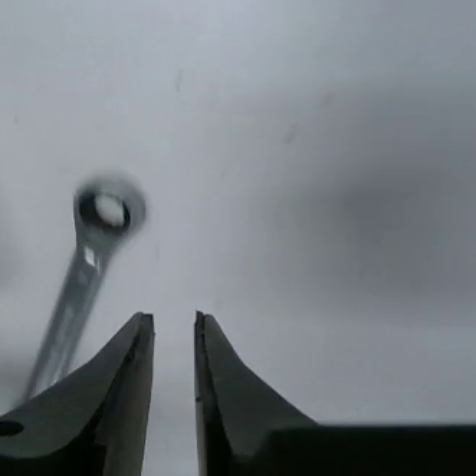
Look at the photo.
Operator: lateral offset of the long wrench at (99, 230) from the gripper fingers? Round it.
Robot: Left 4 centimeters
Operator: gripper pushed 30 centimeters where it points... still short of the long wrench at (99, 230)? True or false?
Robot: False
